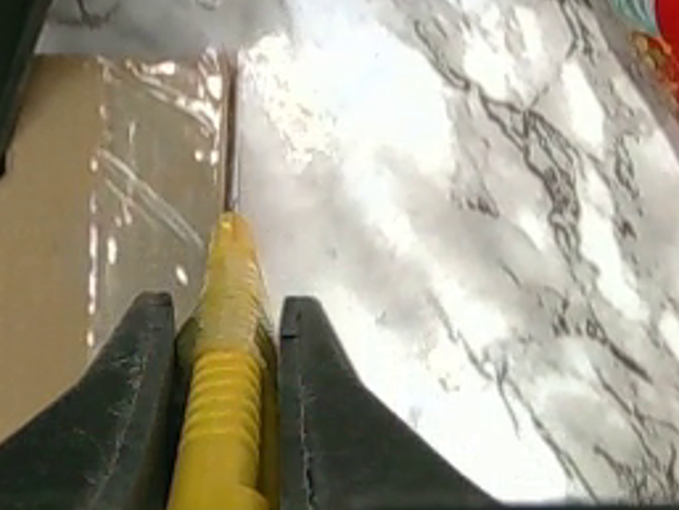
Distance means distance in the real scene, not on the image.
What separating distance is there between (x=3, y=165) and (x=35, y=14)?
37 mm

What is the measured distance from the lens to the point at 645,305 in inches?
10.37

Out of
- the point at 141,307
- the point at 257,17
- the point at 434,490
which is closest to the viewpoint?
the point at 434,490

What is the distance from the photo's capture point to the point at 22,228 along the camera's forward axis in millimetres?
192

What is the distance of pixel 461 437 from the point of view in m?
0.26

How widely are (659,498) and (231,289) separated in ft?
0.53

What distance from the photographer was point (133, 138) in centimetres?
19.3

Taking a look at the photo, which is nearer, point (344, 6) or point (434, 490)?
point (434, 490)

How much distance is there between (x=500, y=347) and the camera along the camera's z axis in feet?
0.86

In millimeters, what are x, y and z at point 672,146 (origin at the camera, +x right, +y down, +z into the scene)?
(83, -27, 263)

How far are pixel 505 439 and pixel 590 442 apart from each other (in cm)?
2.1

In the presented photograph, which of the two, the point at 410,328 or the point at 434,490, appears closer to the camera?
the point at 434,490

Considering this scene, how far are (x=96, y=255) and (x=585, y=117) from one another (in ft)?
0.43

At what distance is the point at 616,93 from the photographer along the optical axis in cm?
26.2

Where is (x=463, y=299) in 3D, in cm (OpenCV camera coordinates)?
(3.0, 1.1, 26.0)

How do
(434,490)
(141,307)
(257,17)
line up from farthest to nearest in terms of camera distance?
(257,17)
(141,307)
(434,490)

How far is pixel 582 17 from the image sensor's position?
0.26 meters

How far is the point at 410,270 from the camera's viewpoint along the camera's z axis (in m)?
0.26

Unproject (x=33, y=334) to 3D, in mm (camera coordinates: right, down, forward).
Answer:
(-57, 15, 192)

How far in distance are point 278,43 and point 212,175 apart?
0.07 metres

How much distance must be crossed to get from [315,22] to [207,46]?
28mm

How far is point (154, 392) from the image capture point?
0.11 m

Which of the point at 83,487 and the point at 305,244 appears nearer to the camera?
the point at 83,487
